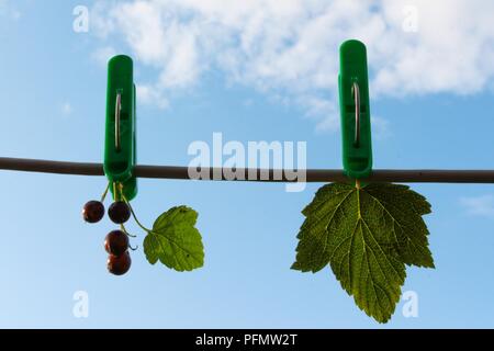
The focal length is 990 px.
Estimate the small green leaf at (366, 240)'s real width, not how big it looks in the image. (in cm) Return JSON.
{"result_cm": 7.3}
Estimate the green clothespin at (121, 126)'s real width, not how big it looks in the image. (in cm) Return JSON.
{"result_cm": 1.4}
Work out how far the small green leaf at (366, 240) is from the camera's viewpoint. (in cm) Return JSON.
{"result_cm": 51.8}
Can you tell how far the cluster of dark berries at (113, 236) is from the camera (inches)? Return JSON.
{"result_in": 19.7}
